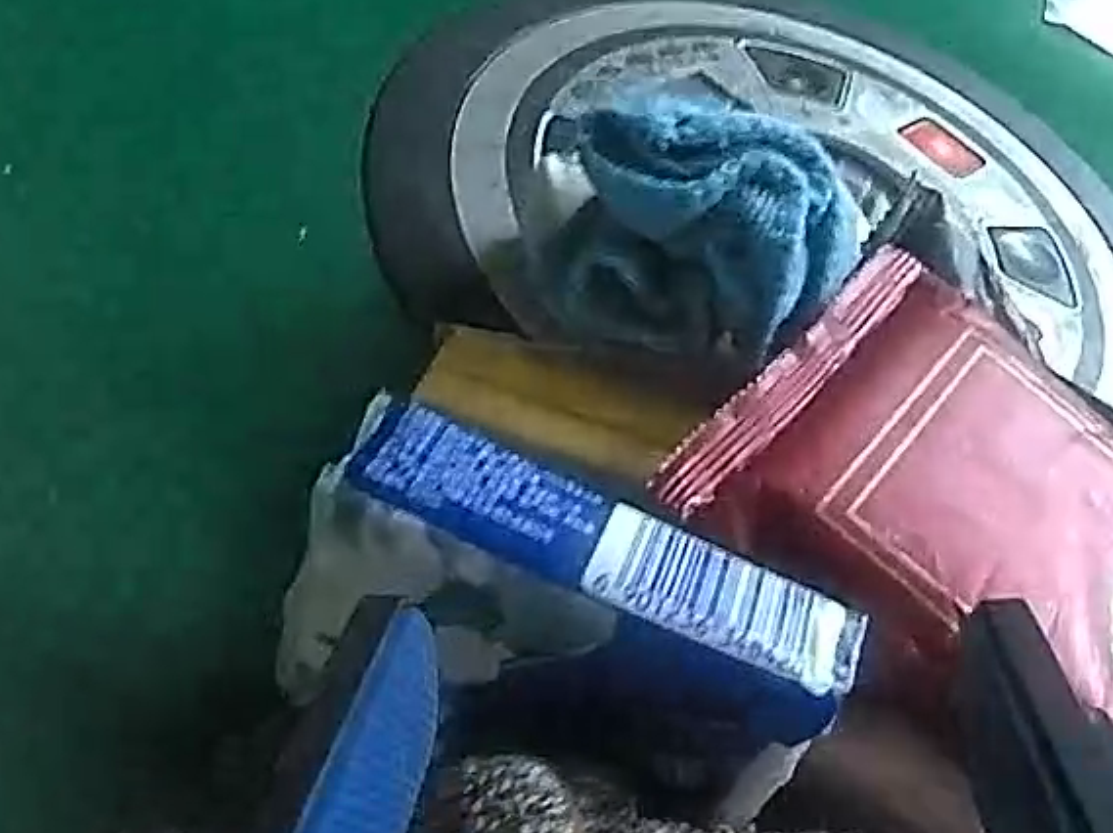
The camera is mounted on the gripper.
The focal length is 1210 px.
> Would the blue towel at (722, 227) go between two walls 27 mm apart?
A) Yes
B) No
B) No
> What is the Euclidean distance between the red bag at (906, 466) and the blue towel at (722, 227)?
A) 29 mm
B) 17 mm
C) 51 mm
D) 10 mm
C) 51 mm
> Estimate the distance between the camera and the blue towel at (722, 227).
A) 124 mm
B) 203 mm
B) 203 mm
